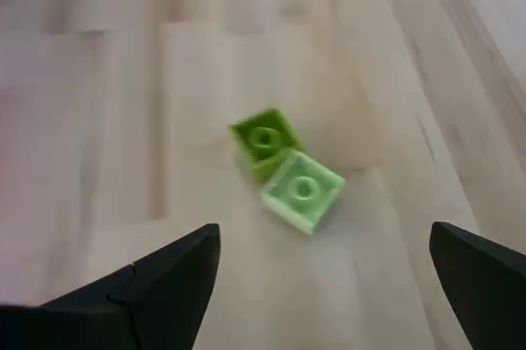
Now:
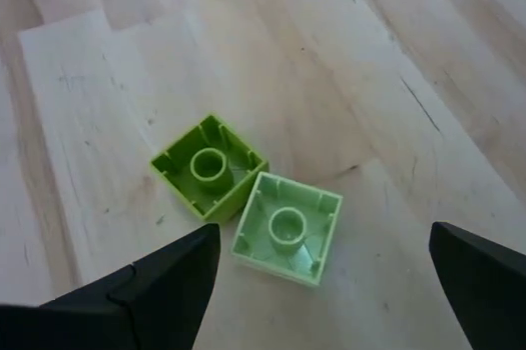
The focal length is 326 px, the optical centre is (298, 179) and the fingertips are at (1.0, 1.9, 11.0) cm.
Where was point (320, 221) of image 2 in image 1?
[325, 191]
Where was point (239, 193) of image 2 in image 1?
[278, 159]
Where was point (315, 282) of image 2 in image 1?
[309, 227]
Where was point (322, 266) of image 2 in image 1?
[317, 219]
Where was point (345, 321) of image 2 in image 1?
[323, 264]
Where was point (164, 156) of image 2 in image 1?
[240, 124]
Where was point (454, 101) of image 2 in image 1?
[452, 142]
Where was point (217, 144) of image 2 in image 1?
[275, 126]
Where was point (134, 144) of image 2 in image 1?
[221, 112]
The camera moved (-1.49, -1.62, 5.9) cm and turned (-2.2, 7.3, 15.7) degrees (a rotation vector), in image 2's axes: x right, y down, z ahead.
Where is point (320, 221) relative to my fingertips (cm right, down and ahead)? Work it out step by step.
In image 1: (325, 191)
Lens distortion: small
Without the rotation = (325, 191) rotated by (2.2, -7.3, -15.7) degrees = (284, 177)
Parallax in y = 177 - 221 = -44 px
Pixels from centre = 177 - 179 = -2 px
Depth = (focal length × move down - pixels from centre × move ahead) / parallax = (326 × (-1.62) - (-2) × 5.9) / (-44) = (-528.12 - (-11.8)) / (-44) = -516.32 / (-44) = 11.7 cm
Right of the camera = (x - centre x) × depth / focal length = (320 - 298) × 11.7 / 326 = 0.8 cm
Down from the camera = (y - centre y) × depth / focal length = (221 - 179) × 11.7 / 326 = 1.5 cm
Offset = (right, down, depth) - fingertips = (0.8, 1.5, 11.7) - (1.0, 1.9, 11.0) = (-0.2, -0.4, 0.7) cm
Between the fingers? maybe
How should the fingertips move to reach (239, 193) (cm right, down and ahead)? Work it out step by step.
In image 1: (278, 159)
Lens distortion: small
Without the rotation = (278, 159) rotated by (2.2, -7.3, -15.7) degrees = (230, 158)
Parallax in y = 158 - 193 = -35 px
Pixels from centre = 158 - 179 = -21 px
Depth = (focal length × move down - pixels from centre × move ahead) / parallax = (326 × (-1.62) - (-21) × 5.9) / (-35) = (-528.12 - (-123.9)) / (-35) = -404.22 / (-35) = 11.5 cm
Right of the camera = (x - centre x) × depth / focal length = (239 - 298) × 11.5 / 326 = -2.1 cm
Down from the camera = (y - centre y) × depth / focal length = (193 - 179) × 11.5 / 326 = 0.5 cm
Offset = (right, down, depth) - fingertips = (-2.1, 0.5, 11.5) - (1.0, 1.9, 11.0) = (-3.1, -1.4, 0.5) cm
Between the fingers? maybe
